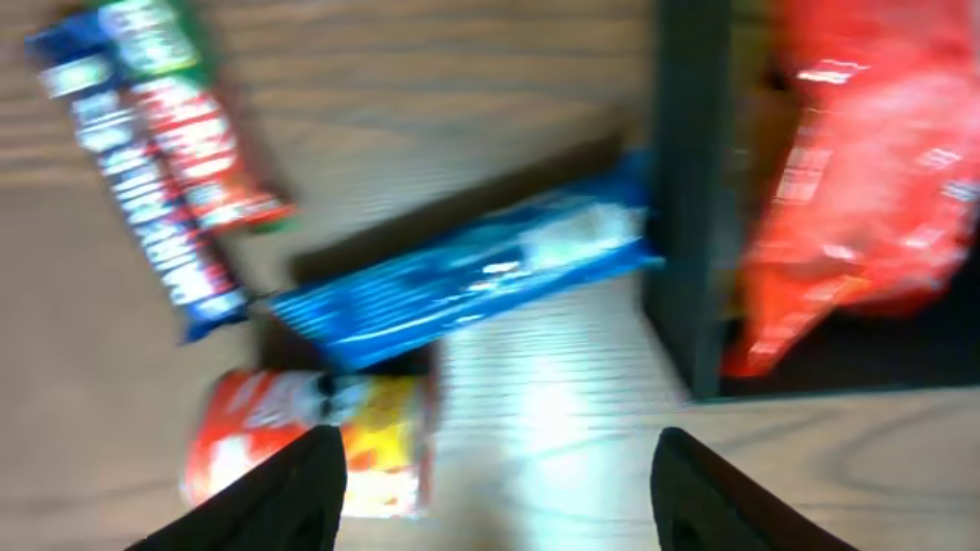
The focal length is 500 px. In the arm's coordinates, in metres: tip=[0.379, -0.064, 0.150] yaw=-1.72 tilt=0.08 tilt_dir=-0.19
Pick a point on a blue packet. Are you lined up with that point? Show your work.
Blue packet: pixel (559, 242)
Spot straight below the gripper: (491, 249)
Error right in the picture ≈ 0.029 m
Error up in the picture ≈ 0.005 m
Picture right, in the arm's axes = (cos(yaw), sin(yaw)) = (cos(-1.72), sin(-1.72)) = (-0.149, -0.989)
Picture up, in the arm's axes = (-sin(yaw), cos(yaw)) = (0.989, -0.149)
Move = error right × picture right + error up × picture up = 0.029 × (-0.149, -0.989) + 0.005 × (0.989, -0.149) = (0.001, -0.029) m
Goal = tip + move = (0.379, -0.064) + (0.001, -0.029) = (0.380, -0.093) m
Length of the move = √(0.001² + (-0.029)²) = 0.029 m
Lined up (within 0.02 m)? 0.029 ≥ 0.02, so no
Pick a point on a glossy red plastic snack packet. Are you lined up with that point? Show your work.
Glossy red plastic snack packet: pixel (865, 230)
Spot straight below the gripper: (491, 249)
Error right in the picture ≈ 0.129 m
Error up in the picture ≈ 0.021 m
Picture right, in the arm's axes = (cos(yaw), sin(yaw)) = (cos(-1.72), sin(-1.72)) = (-0.149, -0.989)
Picture up, in the arm's axes = (-sin(yaw), cos(yaw)) = (0.989, -0.149)
Move = error right × picture right + error up × picture up = 0.129 × (-0.149, -0.989) + 0.021 × (0.989, -0.149) = (0.002, -0.131) m
Goal = tip + move = (0.379, -0.064) + (0.002, -0.131) = (0.381, -0.195) m
Length of the move = √(0.002² + (-0.131)²) = 0.131 m
Lined up (within 0.02 m)? 0.131 ≥ 0.02, so no
